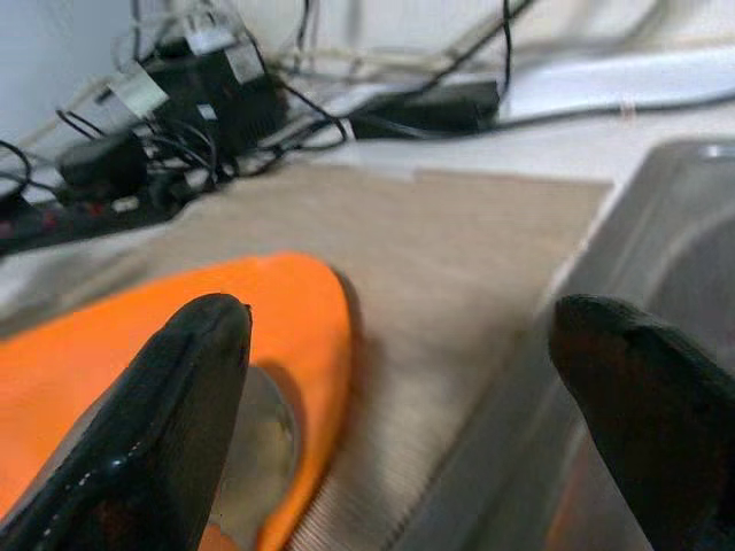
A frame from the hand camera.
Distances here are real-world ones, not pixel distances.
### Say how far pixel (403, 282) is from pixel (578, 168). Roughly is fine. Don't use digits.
fifteen centimetres

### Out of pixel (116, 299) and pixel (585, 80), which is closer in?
pixel (116, 299)

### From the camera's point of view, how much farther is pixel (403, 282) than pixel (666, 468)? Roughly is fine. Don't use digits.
seventeen centimetres

